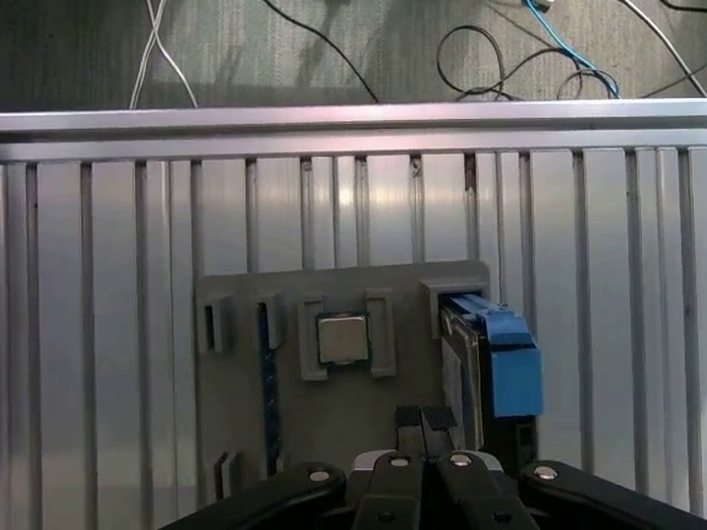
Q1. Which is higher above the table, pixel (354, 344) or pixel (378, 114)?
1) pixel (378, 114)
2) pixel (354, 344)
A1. 2)

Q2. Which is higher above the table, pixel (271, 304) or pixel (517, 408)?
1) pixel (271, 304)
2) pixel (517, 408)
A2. 2)

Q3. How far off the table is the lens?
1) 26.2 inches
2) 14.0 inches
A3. 2)

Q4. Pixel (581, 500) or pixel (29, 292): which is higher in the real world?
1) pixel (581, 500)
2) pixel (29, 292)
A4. 1)

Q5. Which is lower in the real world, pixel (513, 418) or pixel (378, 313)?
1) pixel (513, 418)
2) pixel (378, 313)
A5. 2)

